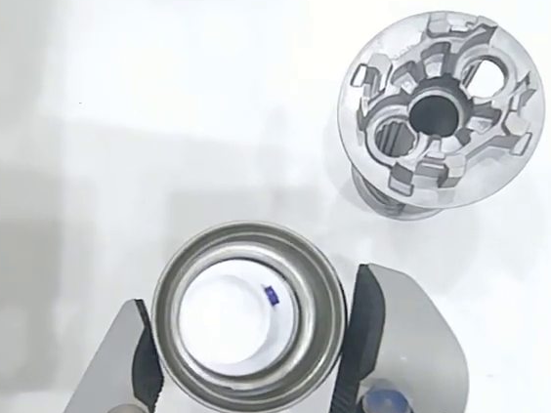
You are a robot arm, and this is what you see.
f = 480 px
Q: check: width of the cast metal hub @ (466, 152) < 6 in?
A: Yes.
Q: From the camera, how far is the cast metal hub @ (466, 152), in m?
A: 0.134
